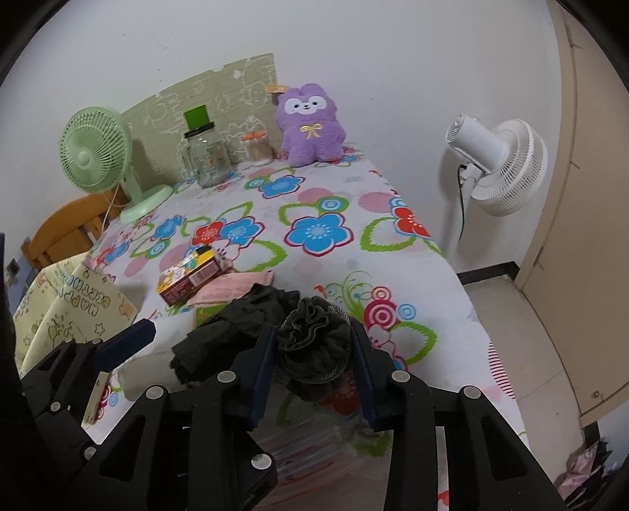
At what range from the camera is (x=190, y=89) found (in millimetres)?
431

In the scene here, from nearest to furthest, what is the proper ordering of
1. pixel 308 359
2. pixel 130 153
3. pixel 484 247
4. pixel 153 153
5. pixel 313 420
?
pixel 308 359, pixel 313 420, pixel 130 153, pixel 153 153, pixel 484 247

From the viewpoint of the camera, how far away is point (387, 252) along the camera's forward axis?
0.782 ft

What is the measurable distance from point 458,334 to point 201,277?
0.238 metres

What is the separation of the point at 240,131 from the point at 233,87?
0.126 metres

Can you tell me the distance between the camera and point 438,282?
7.86 inches

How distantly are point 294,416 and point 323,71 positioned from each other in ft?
2.149

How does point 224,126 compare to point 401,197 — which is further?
point 401,197

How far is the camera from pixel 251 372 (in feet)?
0.266

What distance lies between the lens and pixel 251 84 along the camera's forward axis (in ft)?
1.484

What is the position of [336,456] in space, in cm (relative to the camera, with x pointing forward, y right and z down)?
(10.2, 1.3, 10.1)

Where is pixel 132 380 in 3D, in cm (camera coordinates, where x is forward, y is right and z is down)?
(13.7, -14.3, 8.8)

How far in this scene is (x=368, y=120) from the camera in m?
0.536

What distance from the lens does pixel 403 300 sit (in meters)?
0.193

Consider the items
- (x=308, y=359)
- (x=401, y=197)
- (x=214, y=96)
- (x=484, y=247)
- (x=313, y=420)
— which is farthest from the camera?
(x=484, y=247)

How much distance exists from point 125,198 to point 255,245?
65.5cm

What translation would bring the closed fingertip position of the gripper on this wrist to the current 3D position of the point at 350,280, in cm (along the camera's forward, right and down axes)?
(8.9, 3.4, -2.6)

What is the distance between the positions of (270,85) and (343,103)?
7.37 inches

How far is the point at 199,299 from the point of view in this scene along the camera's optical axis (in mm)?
223

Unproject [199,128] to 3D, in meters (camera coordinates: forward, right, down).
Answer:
(0.402, -0.234, -0.293)

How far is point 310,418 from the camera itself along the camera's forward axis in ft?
0.447

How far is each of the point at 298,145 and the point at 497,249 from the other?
3.289ft

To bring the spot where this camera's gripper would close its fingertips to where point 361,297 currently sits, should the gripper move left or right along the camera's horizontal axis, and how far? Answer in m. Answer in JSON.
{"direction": "right", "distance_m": 0.040}

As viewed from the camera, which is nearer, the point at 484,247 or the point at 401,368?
the point at 401,368

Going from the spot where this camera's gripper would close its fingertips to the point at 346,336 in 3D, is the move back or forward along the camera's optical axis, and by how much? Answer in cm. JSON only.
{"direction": "back", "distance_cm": 2.4}

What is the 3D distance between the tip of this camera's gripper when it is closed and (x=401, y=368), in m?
0.072
